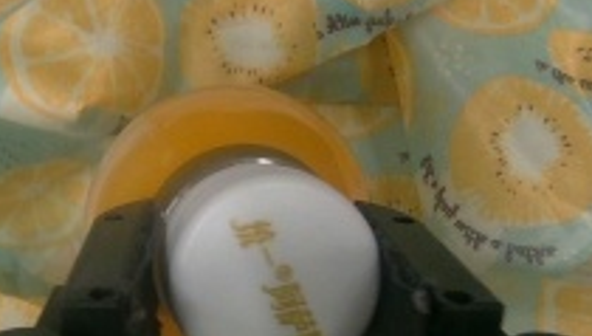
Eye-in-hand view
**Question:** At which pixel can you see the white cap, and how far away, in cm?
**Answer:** [272, 272], 9 centimetres

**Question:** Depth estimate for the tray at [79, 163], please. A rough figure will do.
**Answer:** This photo doesn't show any tray.

